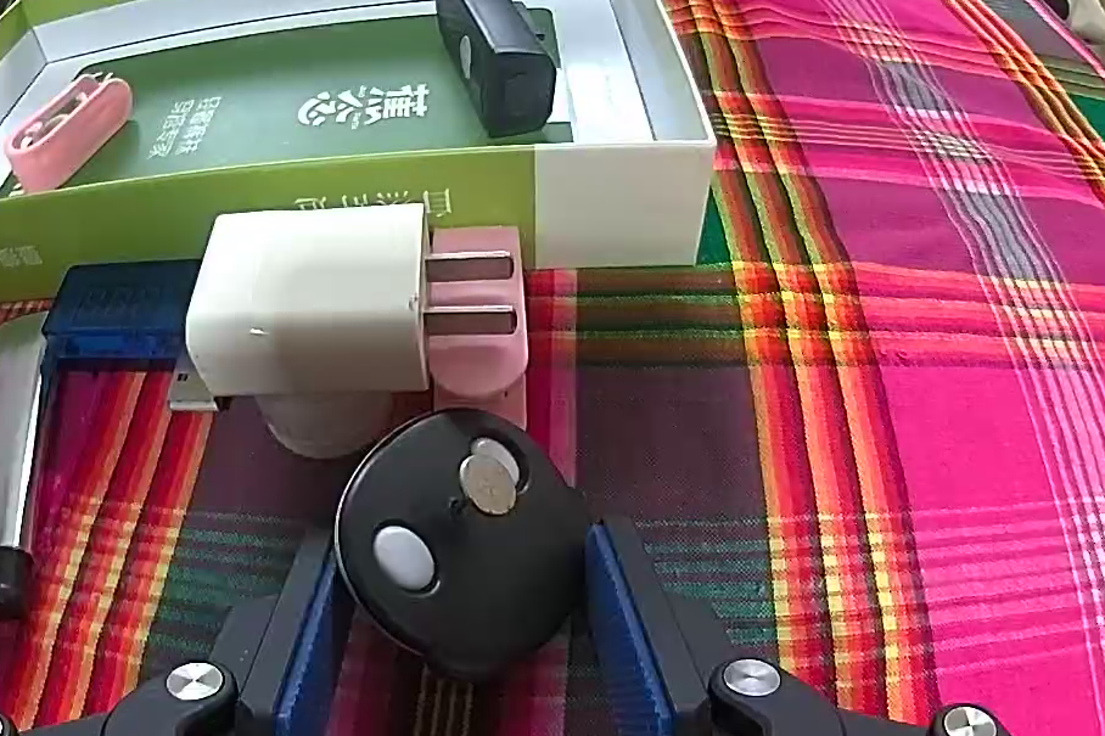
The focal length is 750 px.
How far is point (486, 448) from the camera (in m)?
0.12
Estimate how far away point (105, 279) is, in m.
0.16
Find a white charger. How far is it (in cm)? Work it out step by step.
Pixel: (309, 315)
Edges: (185, 340), (515, 323)
Apparent span = sqrt((515 - 185)**2 + (340 - 323)**2) = 330 px
Physical span ~ 5.5 cm
Depth = focal length * physical span / apparent span = 750 * 5.5 / 330 = 12.5 cm
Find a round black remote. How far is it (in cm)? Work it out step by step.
Pixel: (458, 529)
Edges: (377, 447), (552, 637)
Apparent span = sqrt((552 - 377)**2 + (637 - 447)**2) = 258 px
Physical span ~ 3.9 cm
Depth = focal length * physical span / apparent span = 750 * 3.9 / 258 = 11.3 cm
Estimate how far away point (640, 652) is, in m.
0.08
